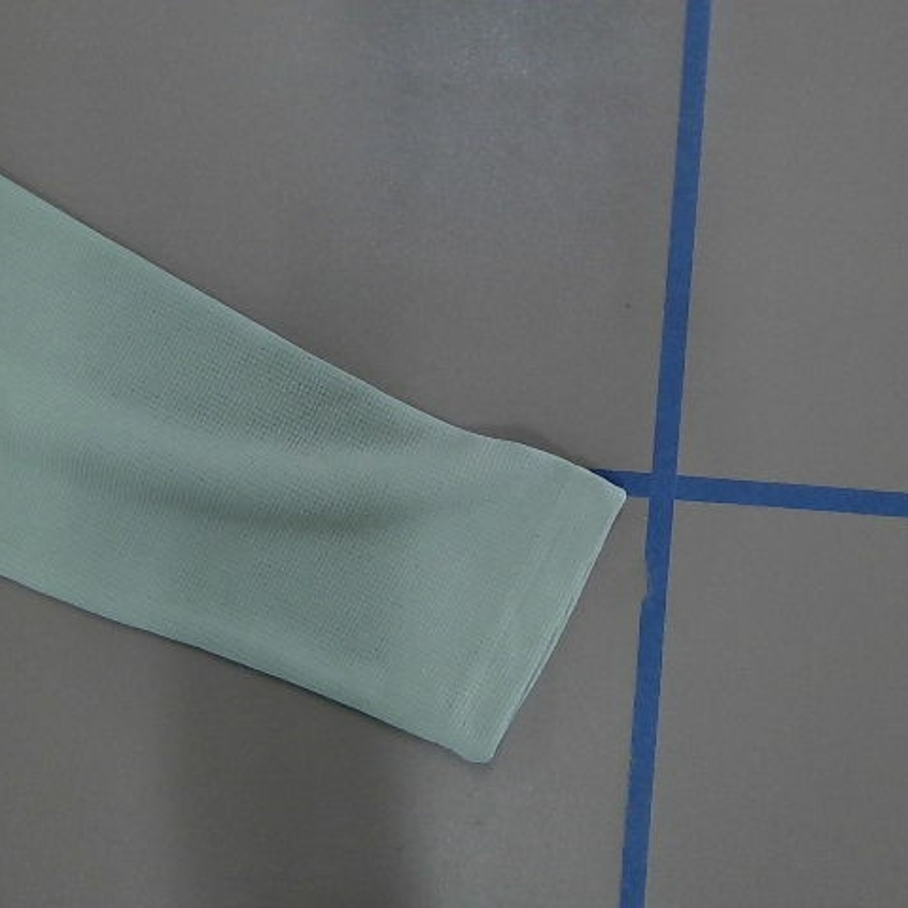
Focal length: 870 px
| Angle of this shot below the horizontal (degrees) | 89 |
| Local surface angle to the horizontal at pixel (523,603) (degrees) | 1 |
